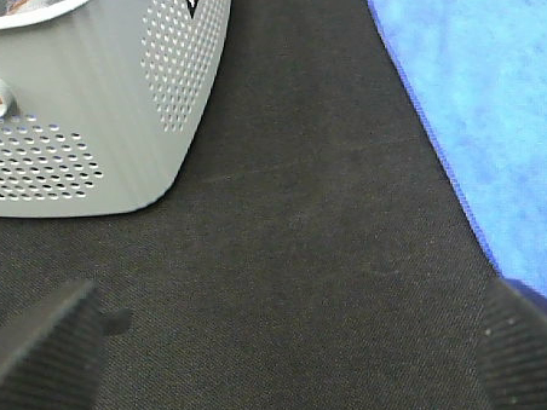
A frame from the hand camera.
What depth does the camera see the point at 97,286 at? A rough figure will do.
Maybe 43 cm.
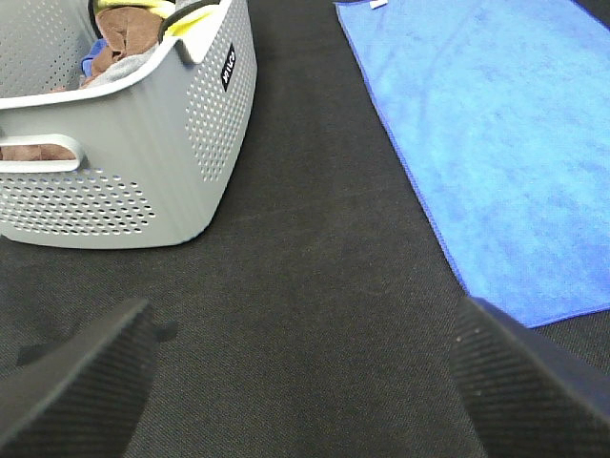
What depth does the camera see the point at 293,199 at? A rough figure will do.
Maybe 48 cm.
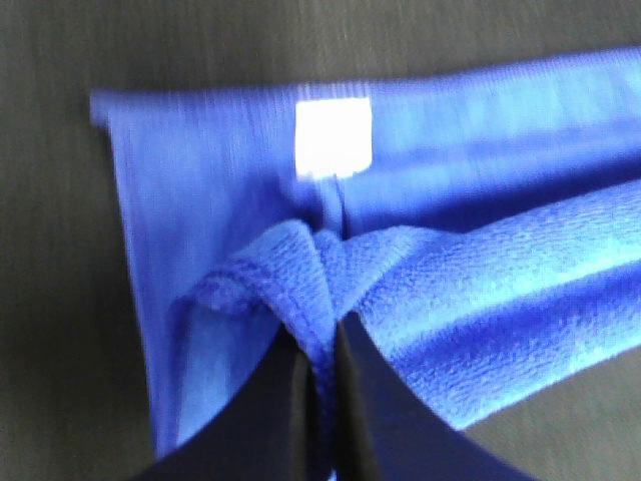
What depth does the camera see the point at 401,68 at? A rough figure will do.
Maybe 17 cm.
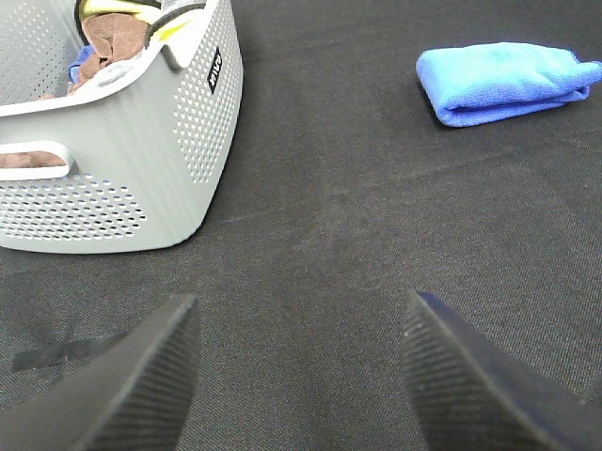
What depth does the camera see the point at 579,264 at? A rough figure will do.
Maybe 40 cm.
